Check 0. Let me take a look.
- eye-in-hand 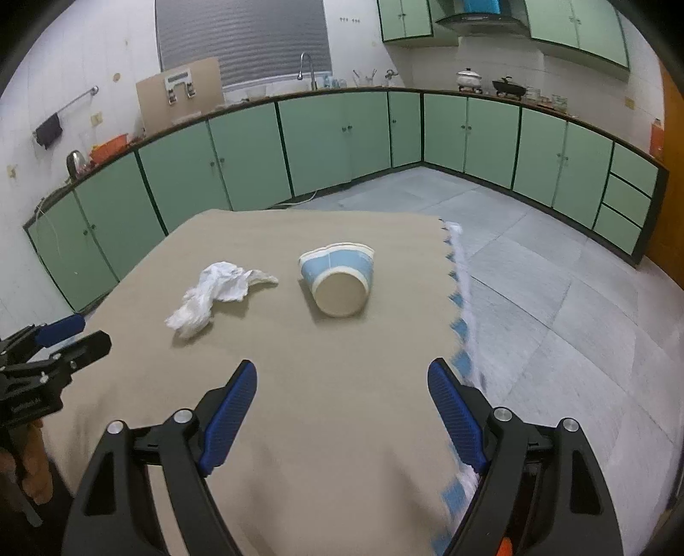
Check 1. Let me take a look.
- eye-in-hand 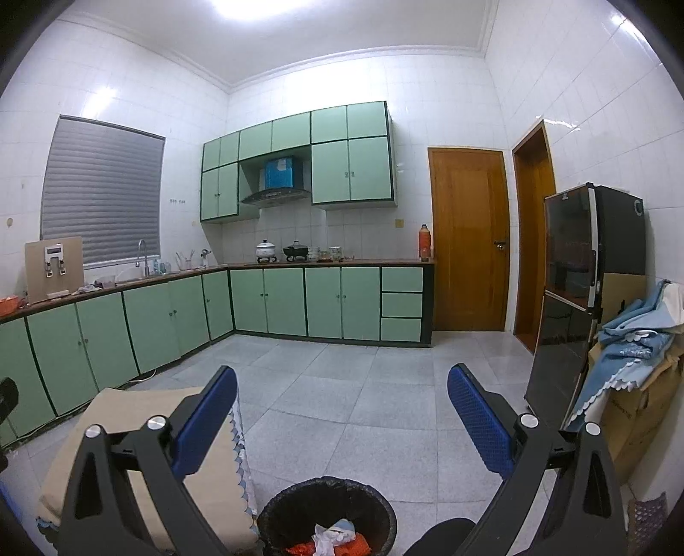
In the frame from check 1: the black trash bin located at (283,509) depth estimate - 0.52 metres
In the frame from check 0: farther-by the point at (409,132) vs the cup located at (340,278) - 1.74 metres
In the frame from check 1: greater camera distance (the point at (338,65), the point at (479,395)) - the point at (338,65)
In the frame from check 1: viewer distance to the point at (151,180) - 2.10 metres
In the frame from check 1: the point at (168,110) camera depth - 2.06 metres
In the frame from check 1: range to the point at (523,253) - 2.29 metres
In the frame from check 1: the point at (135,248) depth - 2.00 metres
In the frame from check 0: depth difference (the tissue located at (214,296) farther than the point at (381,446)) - 0.11 metres
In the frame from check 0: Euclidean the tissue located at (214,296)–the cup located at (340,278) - 0.15 metres
